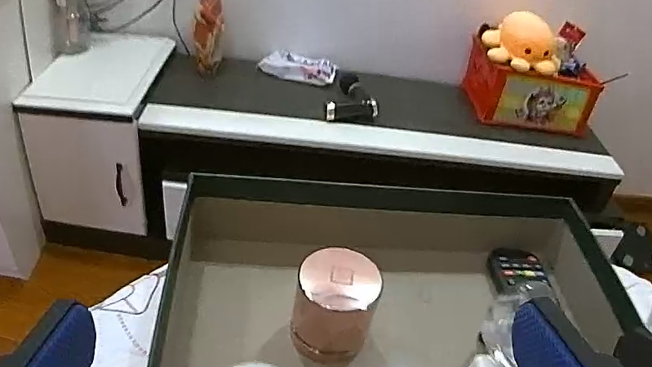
width (the rose-gold jar seen at (336, 298)) (millimeters)	42
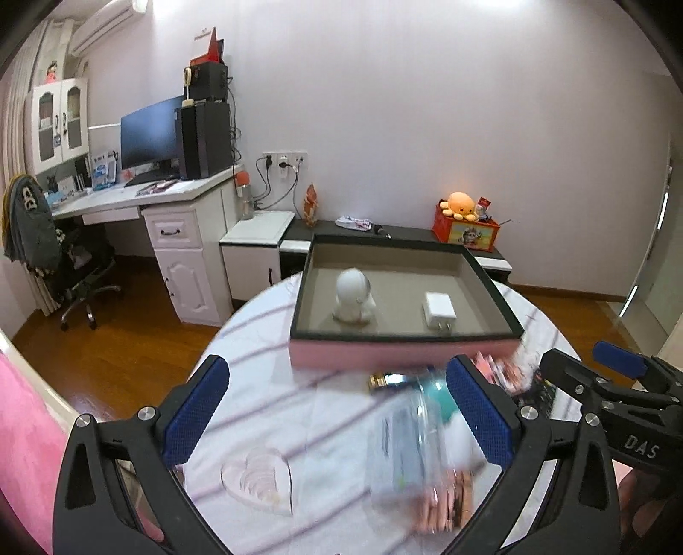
width (the white round-headed figurine seen at (354, 307)) (millimeters)	47
